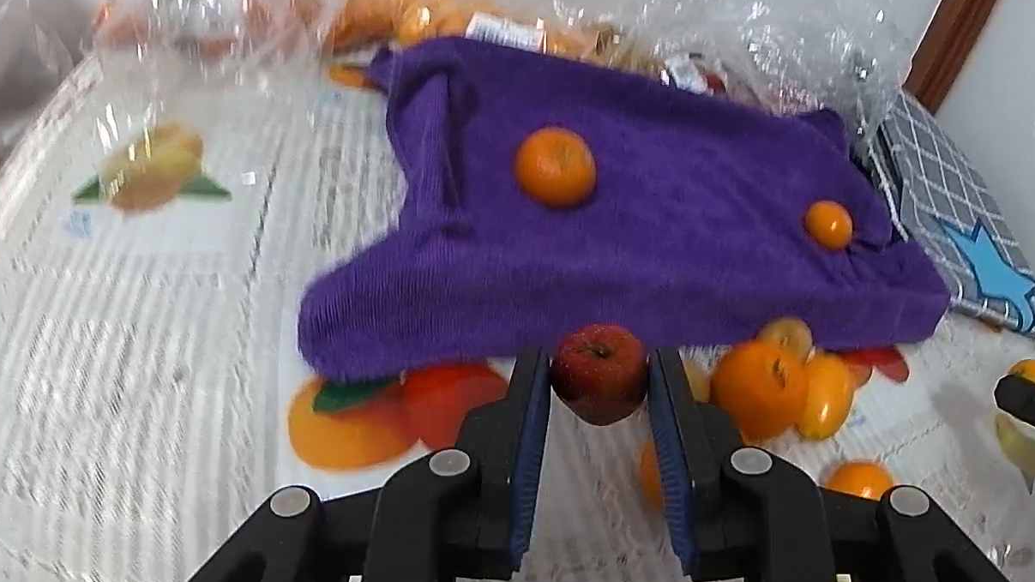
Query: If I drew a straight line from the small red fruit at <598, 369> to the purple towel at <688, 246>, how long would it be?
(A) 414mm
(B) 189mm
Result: B
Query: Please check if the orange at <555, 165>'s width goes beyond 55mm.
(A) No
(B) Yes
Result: A
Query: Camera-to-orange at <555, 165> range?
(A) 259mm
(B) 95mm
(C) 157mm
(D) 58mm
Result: A
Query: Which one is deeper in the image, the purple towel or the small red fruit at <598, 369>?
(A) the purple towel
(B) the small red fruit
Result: A
